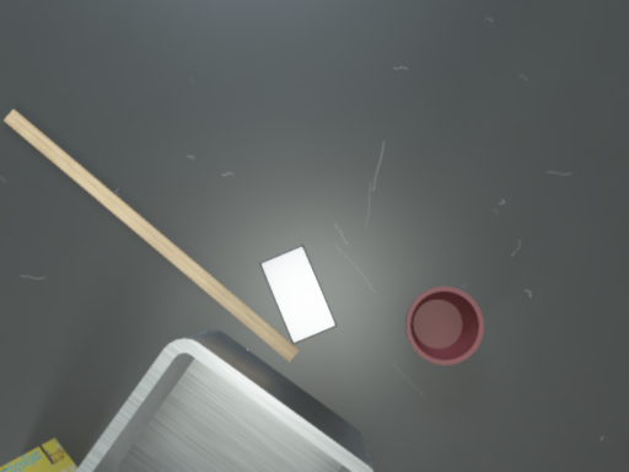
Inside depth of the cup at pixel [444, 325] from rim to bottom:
24 mm
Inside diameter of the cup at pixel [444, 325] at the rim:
40 mm
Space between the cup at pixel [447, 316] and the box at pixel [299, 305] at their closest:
43 mm
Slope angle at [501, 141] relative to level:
0°
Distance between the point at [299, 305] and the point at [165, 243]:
173 mm
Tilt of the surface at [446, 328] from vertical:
90°
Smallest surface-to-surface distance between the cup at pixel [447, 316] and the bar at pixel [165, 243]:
68 mm
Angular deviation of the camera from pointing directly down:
5°
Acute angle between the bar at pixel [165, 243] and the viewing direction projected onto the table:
49°
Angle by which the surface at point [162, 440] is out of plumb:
90°
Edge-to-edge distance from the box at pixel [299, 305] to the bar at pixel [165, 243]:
10 mm
